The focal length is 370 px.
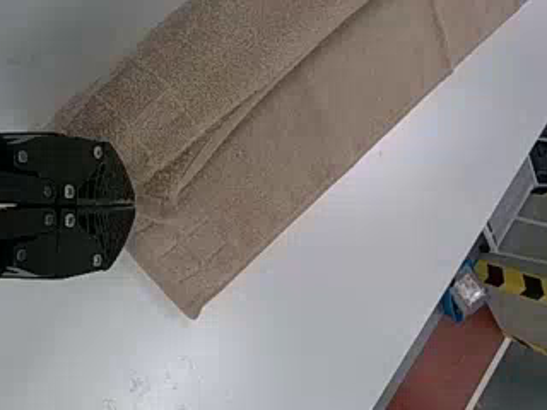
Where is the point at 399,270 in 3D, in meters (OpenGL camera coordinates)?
(0.156, -0.082, -0.469)

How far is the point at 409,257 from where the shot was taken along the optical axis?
0.476 metres

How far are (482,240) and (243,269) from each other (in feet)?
7.461

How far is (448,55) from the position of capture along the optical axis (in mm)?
441

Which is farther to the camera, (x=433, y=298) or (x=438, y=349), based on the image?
(x=438, y=349)

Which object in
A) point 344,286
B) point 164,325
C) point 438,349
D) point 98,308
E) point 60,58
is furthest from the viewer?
point 438,349

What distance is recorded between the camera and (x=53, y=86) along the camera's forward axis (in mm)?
233

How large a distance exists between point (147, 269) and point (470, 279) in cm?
210.7

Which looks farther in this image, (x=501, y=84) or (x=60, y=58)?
(x=501, y=84)

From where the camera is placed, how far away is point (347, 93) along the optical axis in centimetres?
36.0

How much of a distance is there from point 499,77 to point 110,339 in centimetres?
57.7

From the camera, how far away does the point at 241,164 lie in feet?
1.006

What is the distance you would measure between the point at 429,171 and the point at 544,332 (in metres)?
2.373

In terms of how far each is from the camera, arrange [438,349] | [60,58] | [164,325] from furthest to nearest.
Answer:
[438,349], [164,325], [60,58]

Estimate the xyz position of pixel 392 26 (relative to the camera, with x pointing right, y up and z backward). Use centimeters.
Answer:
(12.0, 18.1, -37.8)

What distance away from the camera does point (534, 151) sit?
2391 millimetres

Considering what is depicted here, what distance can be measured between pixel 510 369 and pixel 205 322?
3263mm

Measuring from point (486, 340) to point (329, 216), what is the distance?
272.2 cm

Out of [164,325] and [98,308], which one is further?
[164,325]

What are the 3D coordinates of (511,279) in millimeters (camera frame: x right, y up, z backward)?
(1303, -408, -2075)

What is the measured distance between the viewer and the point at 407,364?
2.044m

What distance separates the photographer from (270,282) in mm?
360

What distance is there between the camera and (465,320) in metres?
2.339
